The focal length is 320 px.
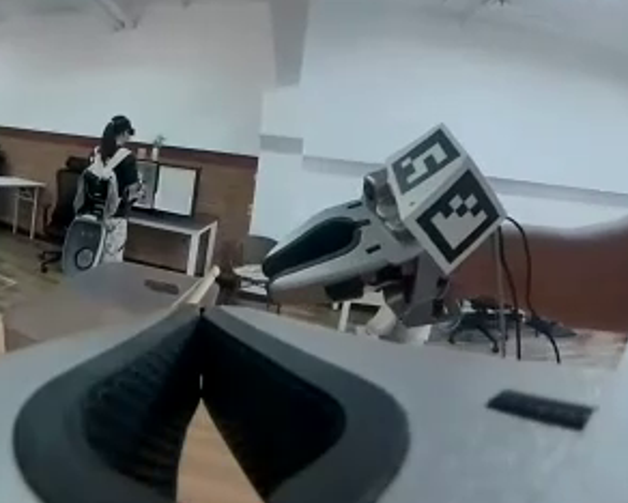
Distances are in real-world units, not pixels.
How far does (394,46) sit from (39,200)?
173.74 inches

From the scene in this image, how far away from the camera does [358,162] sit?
3.21 meters

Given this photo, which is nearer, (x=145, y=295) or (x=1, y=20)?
(x=145, y=295)

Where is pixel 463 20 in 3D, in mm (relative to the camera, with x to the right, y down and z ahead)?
(1771, -2238, 2976)

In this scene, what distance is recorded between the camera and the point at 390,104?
10.175 ft

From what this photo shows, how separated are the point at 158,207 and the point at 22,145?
2.36m

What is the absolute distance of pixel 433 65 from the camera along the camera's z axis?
3.05m

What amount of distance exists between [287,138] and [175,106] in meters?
1.25

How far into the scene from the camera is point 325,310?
3390mm

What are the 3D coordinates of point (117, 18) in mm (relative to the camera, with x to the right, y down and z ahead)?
(-1951, -2426, 2371)

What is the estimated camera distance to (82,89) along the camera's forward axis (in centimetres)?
267.7

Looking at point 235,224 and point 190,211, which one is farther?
point 235,224

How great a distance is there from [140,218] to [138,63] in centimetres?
185.0

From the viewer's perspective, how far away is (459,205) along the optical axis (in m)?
0.23

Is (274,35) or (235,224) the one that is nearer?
(274,35)

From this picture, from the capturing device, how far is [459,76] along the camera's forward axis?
3.11 m

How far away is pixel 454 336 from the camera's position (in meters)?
3.21

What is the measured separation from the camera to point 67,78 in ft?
8.57

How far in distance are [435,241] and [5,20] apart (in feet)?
17.56

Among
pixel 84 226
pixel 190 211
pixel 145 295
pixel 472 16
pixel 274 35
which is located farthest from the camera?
pixel 472 16

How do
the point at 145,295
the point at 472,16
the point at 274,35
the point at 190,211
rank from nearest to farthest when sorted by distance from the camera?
the point at 145,295 < the point at 274,35 < the point at 190,211 < the point at 472,16

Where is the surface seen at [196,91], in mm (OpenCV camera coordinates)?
(-1132, -1620, 2888)

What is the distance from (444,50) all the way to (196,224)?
3.00 metres
